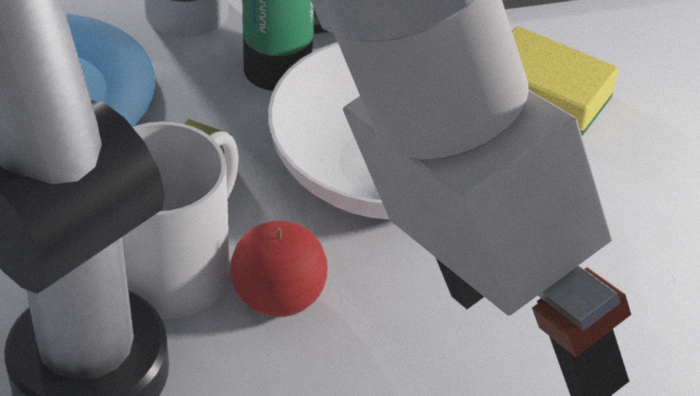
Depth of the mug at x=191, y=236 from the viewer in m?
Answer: 0.971 metres
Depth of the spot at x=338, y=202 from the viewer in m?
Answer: 1.055 metres
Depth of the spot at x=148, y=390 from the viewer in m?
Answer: 0.953 metres
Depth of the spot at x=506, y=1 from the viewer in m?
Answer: 1.284 metres
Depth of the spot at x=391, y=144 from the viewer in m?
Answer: 0.495 metres
